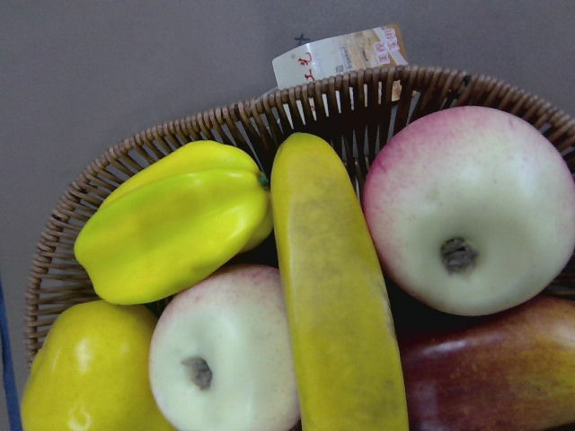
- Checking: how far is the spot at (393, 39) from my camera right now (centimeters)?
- Estimated at 22.8cm.
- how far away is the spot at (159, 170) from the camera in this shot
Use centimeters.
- The camera is 19.8cm from the spot at (159, 170).
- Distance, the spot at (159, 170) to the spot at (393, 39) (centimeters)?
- I get 14.4cm.
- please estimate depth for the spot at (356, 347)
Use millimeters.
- 143mm from the camera.
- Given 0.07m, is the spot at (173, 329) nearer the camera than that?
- no
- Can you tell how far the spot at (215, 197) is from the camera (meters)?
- About 0.181m from the camera.
